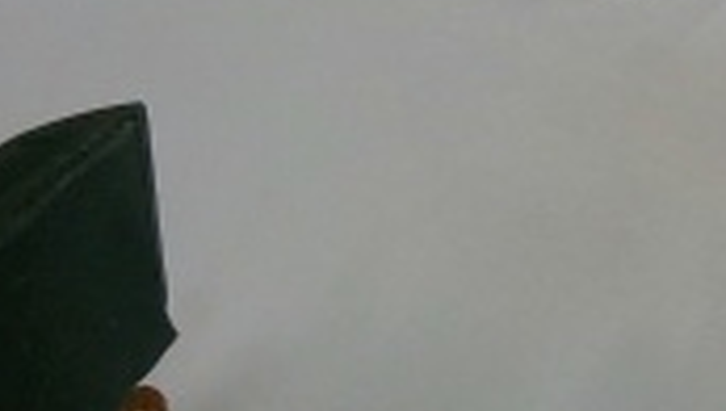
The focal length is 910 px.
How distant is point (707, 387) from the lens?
0.238m

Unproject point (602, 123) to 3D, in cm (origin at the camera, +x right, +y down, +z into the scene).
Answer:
(8.2, -2.8, 30.3)

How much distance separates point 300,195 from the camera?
28.8cm

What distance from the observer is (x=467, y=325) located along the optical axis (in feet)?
0.835

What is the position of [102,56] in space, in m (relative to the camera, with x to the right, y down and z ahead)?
(-0.089, -0.053, 0.332)

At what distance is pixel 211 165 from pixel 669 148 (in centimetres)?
14.9

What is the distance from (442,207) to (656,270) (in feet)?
0.221

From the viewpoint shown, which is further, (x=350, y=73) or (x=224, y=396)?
(x=350, y=73)

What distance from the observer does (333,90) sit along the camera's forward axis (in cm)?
31.9

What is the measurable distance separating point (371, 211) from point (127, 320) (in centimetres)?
19.7

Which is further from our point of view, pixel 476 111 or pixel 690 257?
pixel 476 111

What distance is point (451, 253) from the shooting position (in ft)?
0.889

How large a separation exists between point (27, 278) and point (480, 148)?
0.236 m

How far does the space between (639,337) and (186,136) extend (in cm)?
15.6

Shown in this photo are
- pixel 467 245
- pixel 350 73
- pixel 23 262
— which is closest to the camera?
pixel 23 262

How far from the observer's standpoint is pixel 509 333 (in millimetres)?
252

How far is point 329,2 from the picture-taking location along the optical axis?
350 mm

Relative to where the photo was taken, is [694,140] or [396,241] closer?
[396,241]

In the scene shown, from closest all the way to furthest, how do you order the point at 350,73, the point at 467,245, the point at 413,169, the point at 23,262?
the point at 23,262
the point at 467,245
the point at 413,169
the point at 350,73

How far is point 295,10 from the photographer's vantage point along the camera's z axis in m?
0.348

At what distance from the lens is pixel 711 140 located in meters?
0.296

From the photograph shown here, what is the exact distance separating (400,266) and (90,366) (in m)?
0.190

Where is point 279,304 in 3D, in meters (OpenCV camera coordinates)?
(-0.022, 0.027, 0.262)
